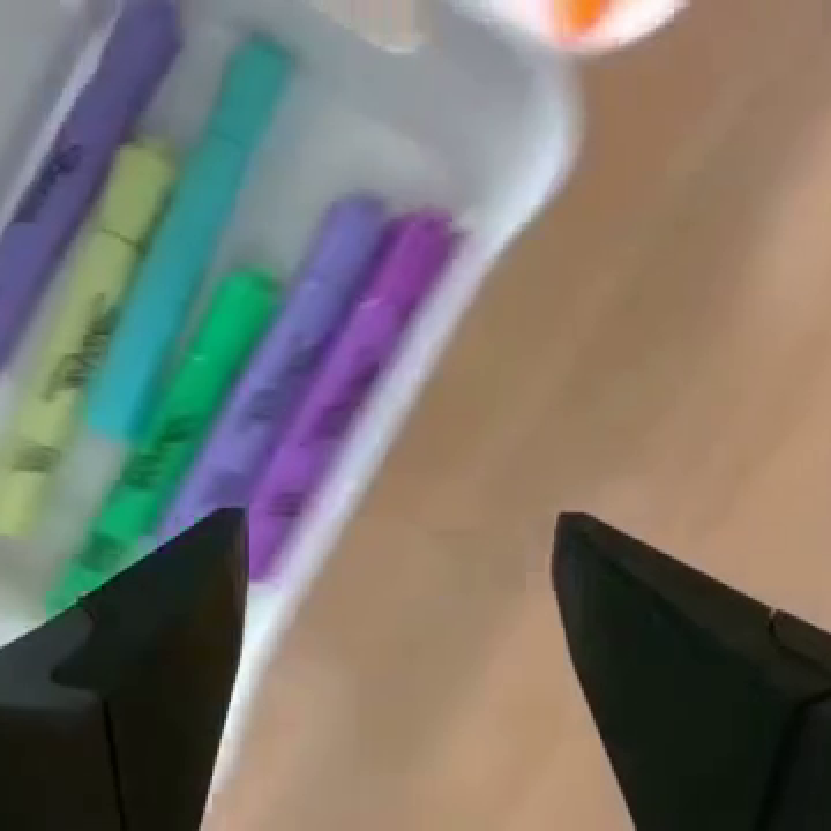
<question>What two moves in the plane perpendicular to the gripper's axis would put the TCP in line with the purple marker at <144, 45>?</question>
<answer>left: 6.4 cm, then up: 8.2 cm</answer>
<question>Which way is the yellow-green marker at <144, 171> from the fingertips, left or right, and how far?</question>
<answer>left: 6.5 cm</answer>
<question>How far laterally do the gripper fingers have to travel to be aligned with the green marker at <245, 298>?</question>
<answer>left: 3.8 cm</answer>
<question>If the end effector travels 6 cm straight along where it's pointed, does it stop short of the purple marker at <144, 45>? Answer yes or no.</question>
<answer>yes</answer>
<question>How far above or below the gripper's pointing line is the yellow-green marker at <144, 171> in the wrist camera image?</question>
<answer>up: 5.0 cm</answer>
